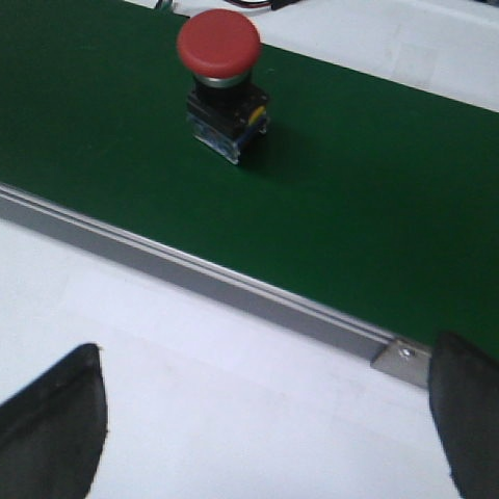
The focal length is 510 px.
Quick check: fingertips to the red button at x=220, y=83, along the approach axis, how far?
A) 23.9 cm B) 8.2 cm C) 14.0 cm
C
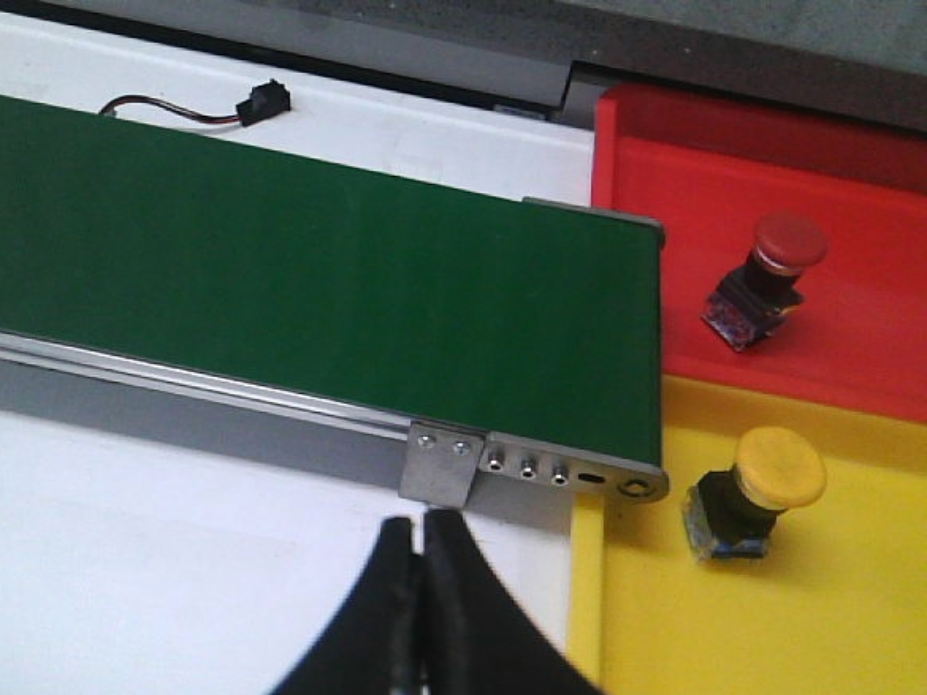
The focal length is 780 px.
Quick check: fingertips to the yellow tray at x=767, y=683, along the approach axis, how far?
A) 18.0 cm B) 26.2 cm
A
